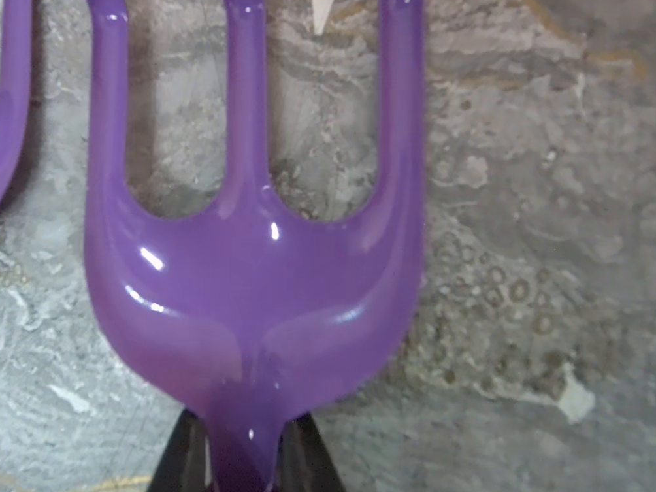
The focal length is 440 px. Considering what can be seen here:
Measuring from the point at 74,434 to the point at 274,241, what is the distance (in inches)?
2.85

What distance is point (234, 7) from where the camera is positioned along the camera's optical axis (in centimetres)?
9.1

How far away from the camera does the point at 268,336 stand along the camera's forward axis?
0.300ft

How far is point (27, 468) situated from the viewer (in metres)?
0.112

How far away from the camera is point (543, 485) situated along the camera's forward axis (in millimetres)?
106

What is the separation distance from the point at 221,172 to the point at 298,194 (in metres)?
0.019

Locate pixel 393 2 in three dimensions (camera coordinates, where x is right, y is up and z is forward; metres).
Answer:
(0.013, 0.048, 0.090)

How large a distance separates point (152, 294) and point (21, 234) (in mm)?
47

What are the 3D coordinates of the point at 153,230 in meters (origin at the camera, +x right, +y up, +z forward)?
(-0.039, 0.003, 0.092)

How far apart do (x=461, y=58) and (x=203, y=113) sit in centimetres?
5.8

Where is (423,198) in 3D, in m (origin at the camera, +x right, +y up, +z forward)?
(0.019, 0.010, 0.096)

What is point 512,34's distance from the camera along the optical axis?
0.094 metres

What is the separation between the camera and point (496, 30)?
0.309ft

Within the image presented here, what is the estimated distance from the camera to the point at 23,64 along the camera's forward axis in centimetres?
9.4

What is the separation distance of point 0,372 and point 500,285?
0.411ft

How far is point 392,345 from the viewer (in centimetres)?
9.6

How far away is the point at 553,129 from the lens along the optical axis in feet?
0.317

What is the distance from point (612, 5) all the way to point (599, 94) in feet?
0.054
